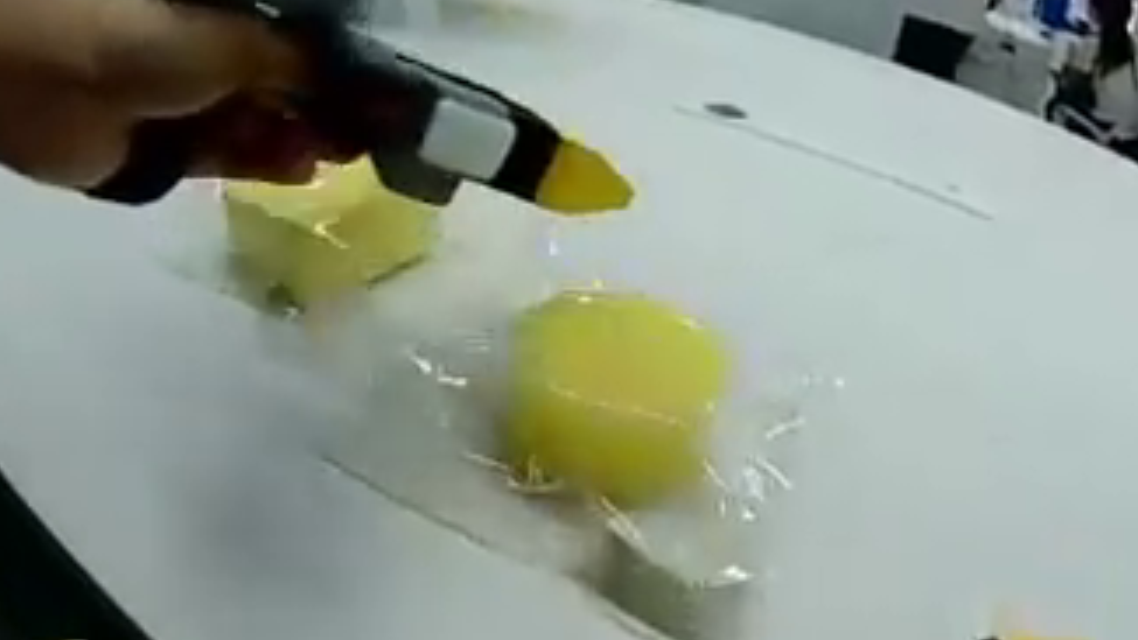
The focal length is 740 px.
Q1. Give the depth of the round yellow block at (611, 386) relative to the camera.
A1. Somewhere near 24.1cm.

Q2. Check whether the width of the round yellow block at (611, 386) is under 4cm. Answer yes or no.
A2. no

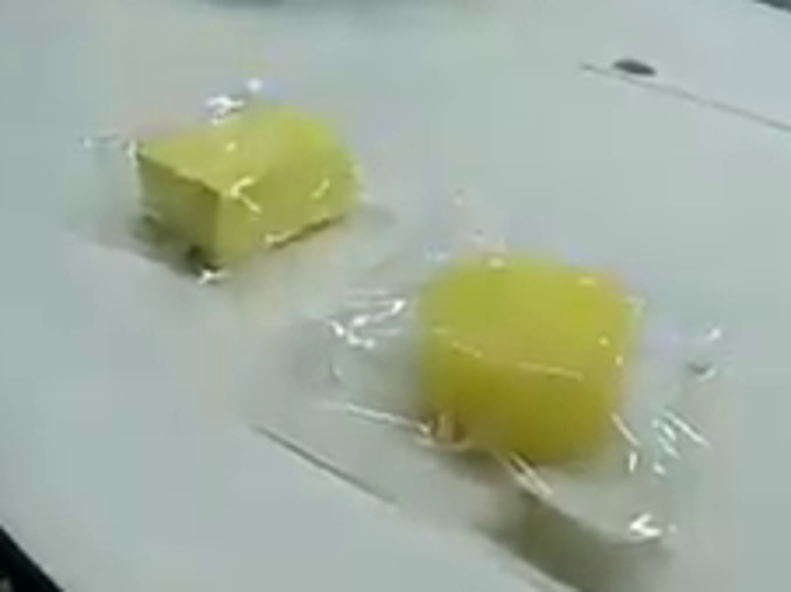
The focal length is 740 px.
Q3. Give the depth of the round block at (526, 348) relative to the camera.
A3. Somewhere near 24.1cm.

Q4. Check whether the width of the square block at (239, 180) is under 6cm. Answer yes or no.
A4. no

